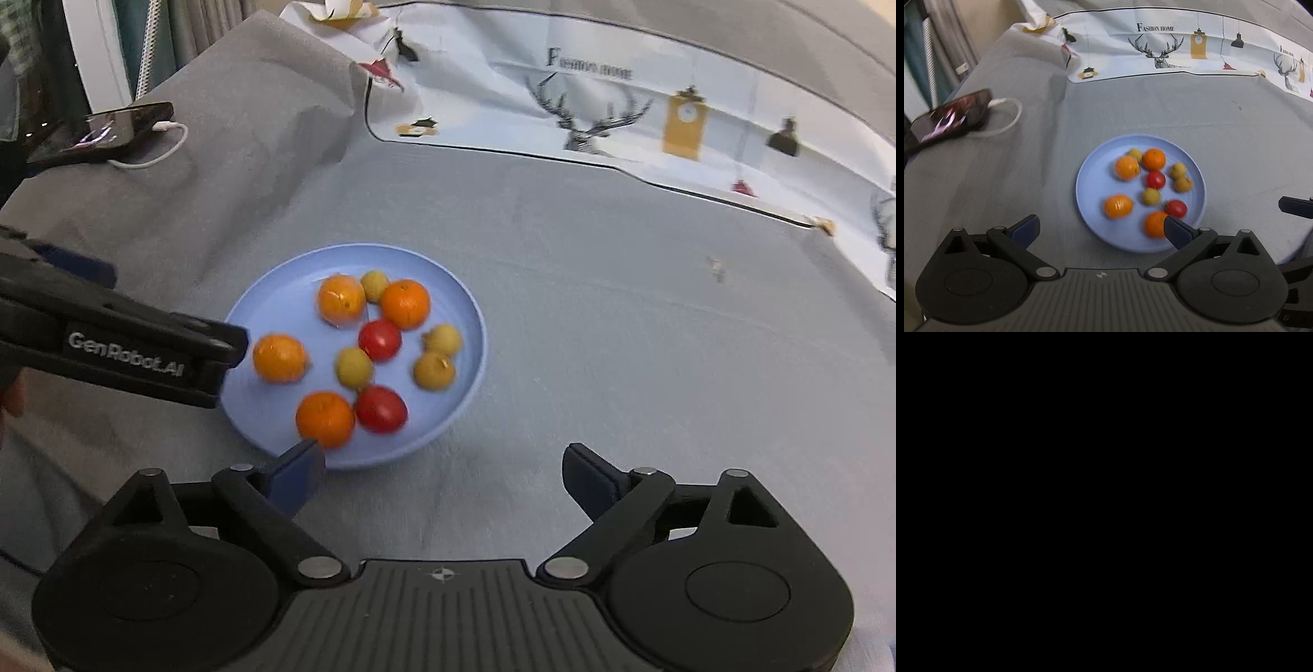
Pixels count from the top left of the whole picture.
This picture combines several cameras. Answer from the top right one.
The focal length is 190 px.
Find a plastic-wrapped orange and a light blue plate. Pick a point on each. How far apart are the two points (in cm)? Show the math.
Plastic-wrapped orange: at (1127, 167), depth ≈ 28.4 cm
Light blue plate: at (1093, 184), depth ≈ 29.5 cm
Gap across the image ≈ 5.8 cm
Depth gap = 29.5 - 28.4 = 1.1 cm
Straight-line distance = √(gap across the image² + depth gap²) = √(5.8² + 1.1²) = 5.9 cm
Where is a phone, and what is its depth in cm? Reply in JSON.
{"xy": [949, 117], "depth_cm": 18.1}
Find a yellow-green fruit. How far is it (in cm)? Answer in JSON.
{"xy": [1151, 196], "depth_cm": 26.9}
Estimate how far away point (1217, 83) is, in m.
0.444
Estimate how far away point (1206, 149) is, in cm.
33.3
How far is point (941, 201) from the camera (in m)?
0.138
